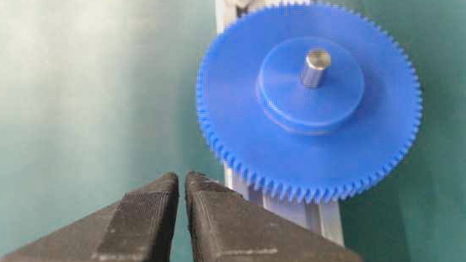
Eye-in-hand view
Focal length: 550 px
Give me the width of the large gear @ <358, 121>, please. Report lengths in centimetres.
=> roughly 11.9 centimetres
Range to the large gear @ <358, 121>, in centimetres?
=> roughly 28.5 centimetres
